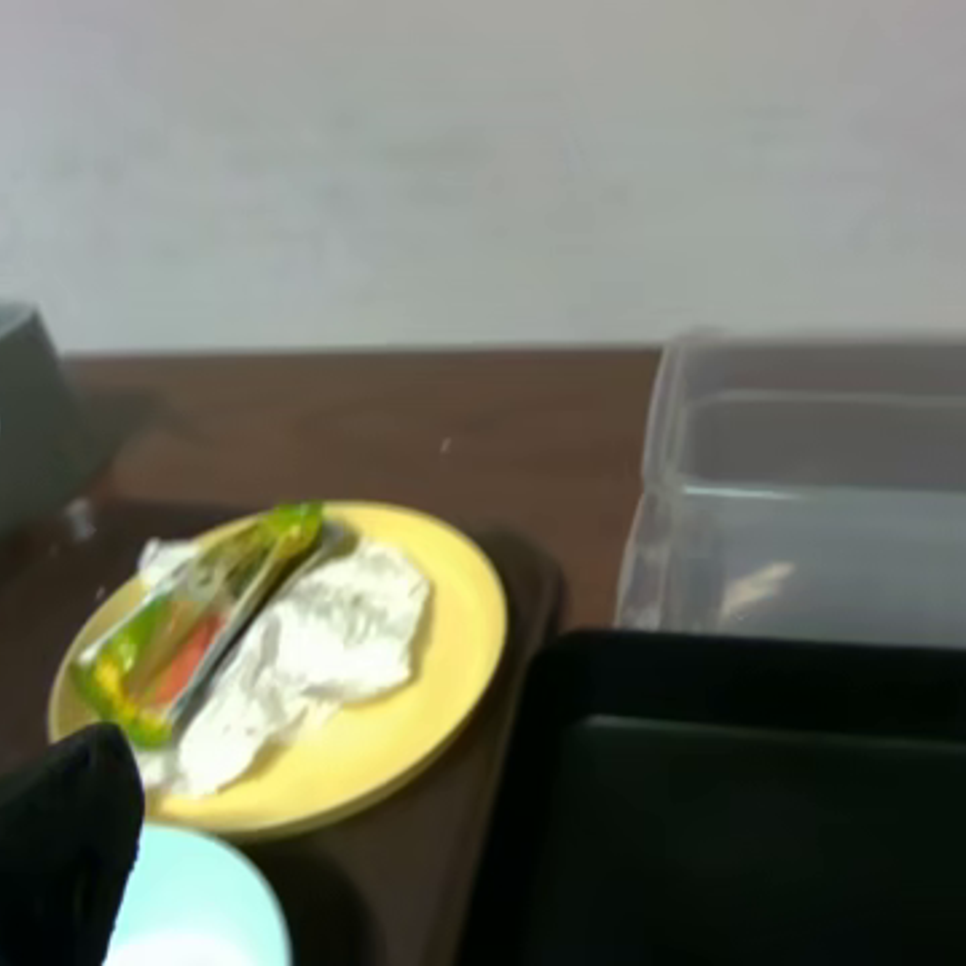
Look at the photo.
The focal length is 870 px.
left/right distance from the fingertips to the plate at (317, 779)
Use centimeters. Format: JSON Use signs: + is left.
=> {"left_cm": 8.7}
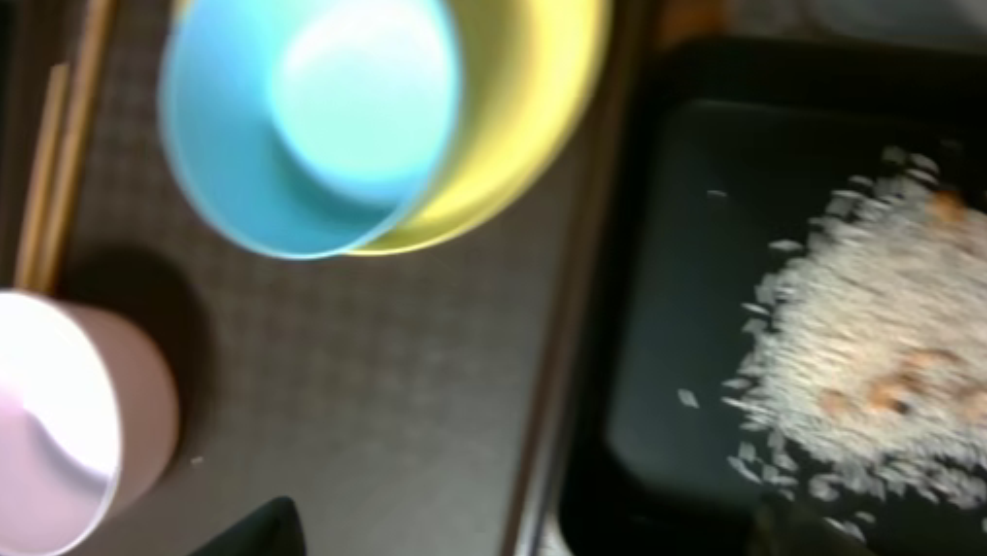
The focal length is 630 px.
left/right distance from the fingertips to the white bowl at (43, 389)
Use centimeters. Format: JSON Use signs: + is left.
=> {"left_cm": 24.5}
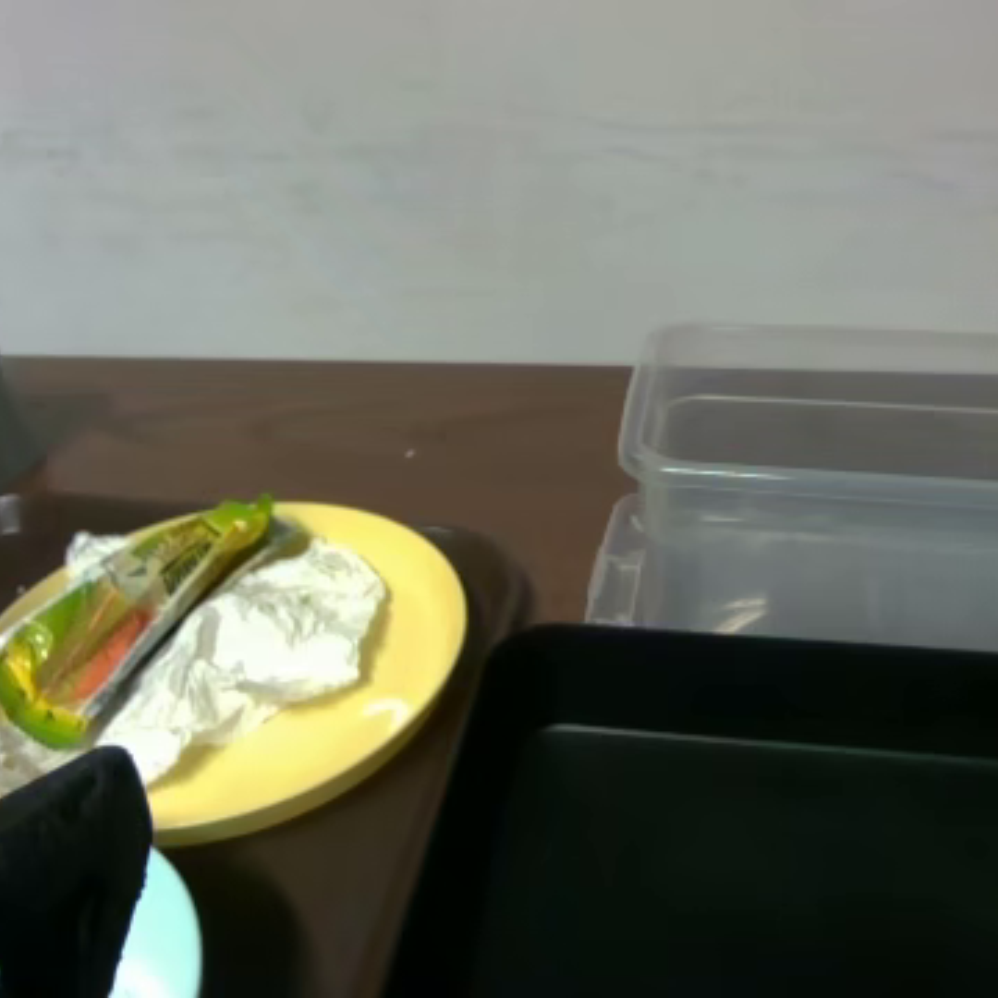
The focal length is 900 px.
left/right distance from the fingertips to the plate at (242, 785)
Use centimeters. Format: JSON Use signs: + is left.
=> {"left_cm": 11.0}
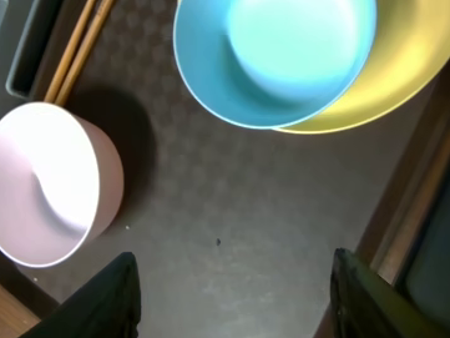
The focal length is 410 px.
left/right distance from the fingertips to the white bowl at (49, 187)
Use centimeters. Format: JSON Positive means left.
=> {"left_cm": 15.4}
